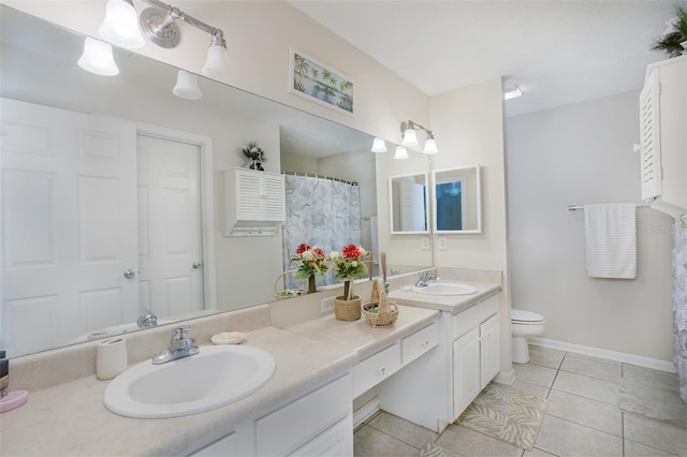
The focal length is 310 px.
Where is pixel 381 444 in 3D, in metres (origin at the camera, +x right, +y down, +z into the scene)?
(0.23, 1.28, 1.85)

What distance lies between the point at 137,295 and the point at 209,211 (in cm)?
41

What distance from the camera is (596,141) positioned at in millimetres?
3006

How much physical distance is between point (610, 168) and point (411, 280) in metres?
2.22

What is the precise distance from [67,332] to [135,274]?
249mm

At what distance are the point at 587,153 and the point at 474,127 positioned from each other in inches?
52.3

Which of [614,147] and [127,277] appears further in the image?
[614,147]

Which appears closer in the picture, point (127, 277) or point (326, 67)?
point (127, 277)

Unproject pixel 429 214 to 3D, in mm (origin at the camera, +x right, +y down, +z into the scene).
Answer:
(786, -132, 2846)

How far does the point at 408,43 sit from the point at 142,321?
2136mm

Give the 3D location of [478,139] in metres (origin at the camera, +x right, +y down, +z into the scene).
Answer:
(1.14, -0.75, 2.64)

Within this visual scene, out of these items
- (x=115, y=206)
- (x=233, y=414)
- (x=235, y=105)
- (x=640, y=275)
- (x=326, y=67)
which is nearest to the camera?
(x=233, y=414)

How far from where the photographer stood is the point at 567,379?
2600 millimetres

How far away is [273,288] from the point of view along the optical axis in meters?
1.57

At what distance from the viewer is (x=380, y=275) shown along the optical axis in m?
2.27

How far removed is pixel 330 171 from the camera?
194 centimetres

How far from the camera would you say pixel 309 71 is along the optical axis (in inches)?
69.3

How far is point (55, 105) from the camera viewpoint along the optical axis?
0.97 metres

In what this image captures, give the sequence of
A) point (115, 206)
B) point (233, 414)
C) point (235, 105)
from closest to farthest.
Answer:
point (233, 414), point (115, 206), point (235, 105)

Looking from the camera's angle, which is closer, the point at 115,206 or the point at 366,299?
the point at 115,206

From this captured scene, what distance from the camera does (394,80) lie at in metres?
2.43

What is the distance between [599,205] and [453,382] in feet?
7.53

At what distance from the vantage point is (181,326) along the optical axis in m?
1.18
